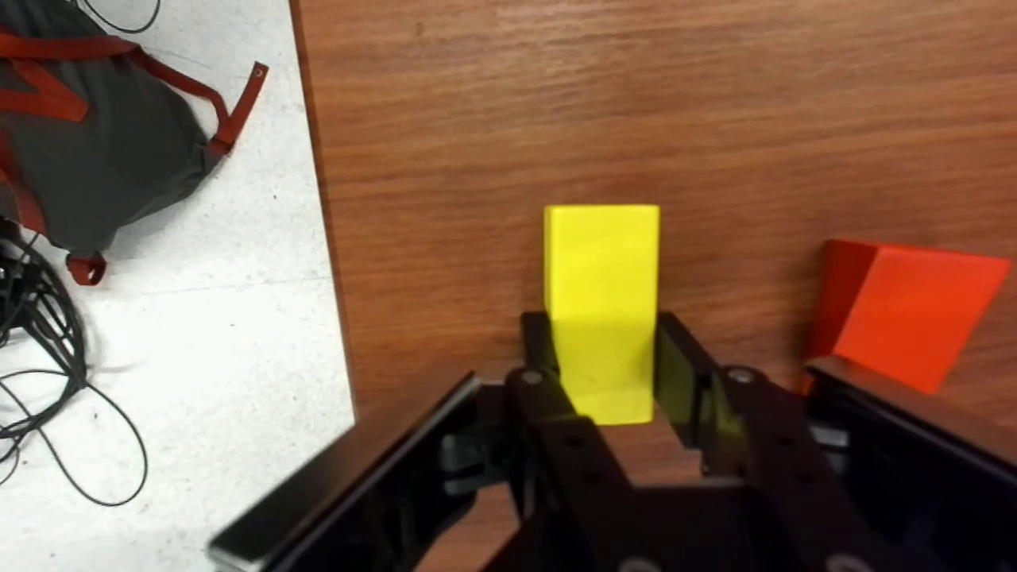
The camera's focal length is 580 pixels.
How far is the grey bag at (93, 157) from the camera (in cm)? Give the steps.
True size ≈ 31.0 cm
Edge pixels: (64, 249), (132, 41)
Size in the image = √((132 − 64)² + (249 − 41)²) = 219 px
Distance = focal length × true size ÷ size in the image = 580 × 31.0 ÷ 219 = 82.1 cm
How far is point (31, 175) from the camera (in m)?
0.729
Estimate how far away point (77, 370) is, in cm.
101.3
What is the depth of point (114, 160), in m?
0.793
